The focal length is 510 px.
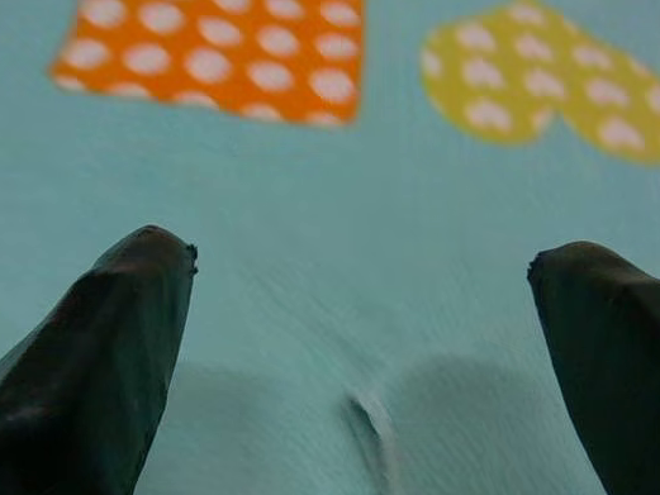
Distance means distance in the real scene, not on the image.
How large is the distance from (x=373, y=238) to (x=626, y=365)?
0.124 m

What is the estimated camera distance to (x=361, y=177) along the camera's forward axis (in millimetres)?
209

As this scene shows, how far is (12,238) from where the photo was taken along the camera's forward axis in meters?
0.175

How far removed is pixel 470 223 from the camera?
0.666 feet

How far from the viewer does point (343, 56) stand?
25.0 cm

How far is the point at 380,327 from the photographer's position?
0.567 feet

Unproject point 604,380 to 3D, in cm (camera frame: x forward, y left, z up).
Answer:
(7.9, -4.2, -2.0)

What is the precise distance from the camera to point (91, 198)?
18.8 cm

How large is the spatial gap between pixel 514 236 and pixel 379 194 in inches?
2.16

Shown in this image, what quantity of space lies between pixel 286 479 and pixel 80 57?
0.651ft

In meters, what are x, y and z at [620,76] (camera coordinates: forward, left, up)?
(0.270, -0.152, 0.090)

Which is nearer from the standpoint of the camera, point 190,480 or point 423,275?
point 190,480

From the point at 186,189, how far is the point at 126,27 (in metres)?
0.105

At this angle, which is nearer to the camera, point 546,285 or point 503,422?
point 546,285

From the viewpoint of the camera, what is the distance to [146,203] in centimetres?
19.0

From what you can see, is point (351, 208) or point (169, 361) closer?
point (169, 361)

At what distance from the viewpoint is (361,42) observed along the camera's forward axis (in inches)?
10.16

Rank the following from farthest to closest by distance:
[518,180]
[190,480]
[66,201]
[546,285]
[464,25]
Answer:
[464,25] → [518,180] → [66,201] → [190,480] → [546,285]

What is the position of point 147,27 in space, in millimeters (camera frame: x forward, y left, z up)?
(244, 88, 106)

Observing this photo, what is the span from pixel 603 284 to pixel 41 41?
25.0 cm

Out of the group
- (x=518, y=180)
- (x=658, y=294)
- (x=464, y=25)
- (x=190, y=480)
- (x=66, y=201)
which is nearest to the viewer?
(x=658, y=294)

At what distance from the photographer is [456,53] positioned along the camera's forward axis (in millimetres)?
263
